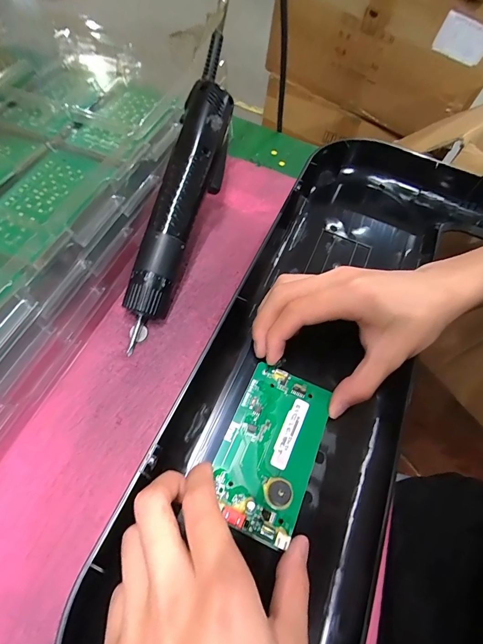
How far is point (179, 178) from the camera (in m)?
0.273
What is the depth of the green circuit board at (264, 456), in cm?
23.9
